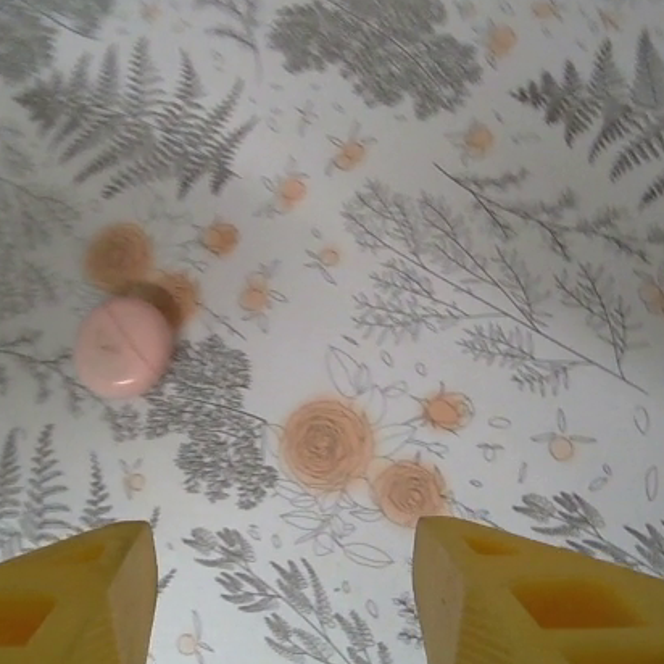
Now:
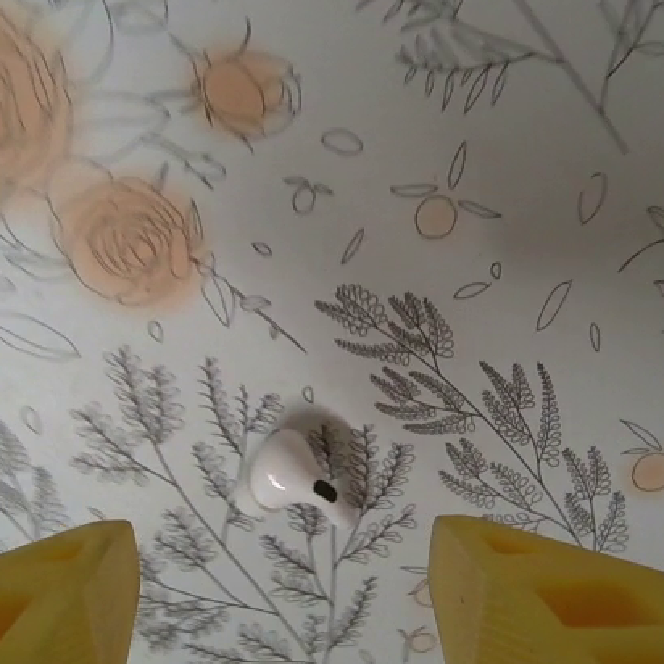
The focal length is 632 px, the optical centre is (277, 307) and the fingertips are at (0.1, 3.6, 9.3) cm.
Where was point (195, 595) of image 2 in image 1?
out of view
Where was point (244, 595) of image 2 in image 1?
out of view
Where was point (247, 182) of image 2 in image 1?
[459, 451]
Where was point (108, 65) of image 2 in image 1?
[385, 413]
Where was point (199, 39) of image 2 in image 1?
[421, 393]
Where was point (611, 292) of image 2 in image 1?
out of view
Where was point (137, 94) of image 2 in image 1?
[400, 422]
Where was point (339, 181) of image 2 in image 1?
[504, 441]
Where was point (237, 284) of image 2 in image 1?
[468, 505]
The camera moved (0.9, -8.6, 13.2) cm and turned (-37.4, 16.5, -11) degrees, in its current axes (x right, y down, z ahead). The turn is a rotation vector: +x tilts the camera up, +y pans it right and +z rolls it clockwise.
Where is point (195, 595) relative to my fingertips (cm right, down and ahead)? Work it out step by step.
In image 1: out of view, so can't triangulate
Depth ≈ 16.4 cm
Right of the camera = (x − centre x) × depth ÷ focal length = (195 − 277) × 16.4 ÷ 632 = -2.1 cm
Down from the camera = (y − centre y) × depth ÷ focal length = (595 − 307) × 16.4 ÷ 632 = 7.5 cm
From the fingertips = (right, down, depth) − fingertips = (-2.1, 7.5, 16.4) − (0.1, 3.6, 9.3) = (-2.2, 3.9, 7.1) cm
Between the fingers? no
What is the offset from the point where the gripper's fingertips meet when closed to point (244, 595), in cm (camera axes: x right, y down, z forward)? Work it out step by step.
In image 1: out of view, so can't triangulate
Depth ≈ 16.5 cm
Right of the camera = (x − centre x) × depth ÷ focal length = (244 − 277) × 16.5 ÷ 632 = -0.9 cm
Down from the camera = (y − centre y) × depth ÷ focal length = (595 − 307) × 16.5 ÷ 632 = 7.5 cm
From the fingertips = (right, down, depth) − fingertips = (-0.9, 7.5, 16.5) − (0.1, 3.6, 9.3) = (-1.0, 3.9, 7.2) cm
Between the fingers? no
